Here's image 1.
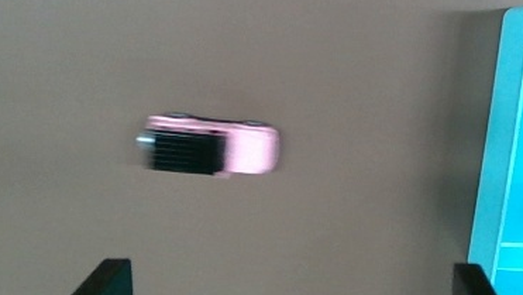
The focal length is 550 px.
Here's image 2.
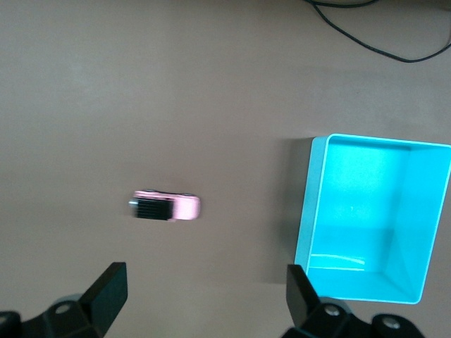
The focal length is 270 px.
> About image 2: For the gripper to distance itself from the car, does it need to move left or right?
right
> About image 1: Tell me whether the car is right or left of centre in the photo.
left
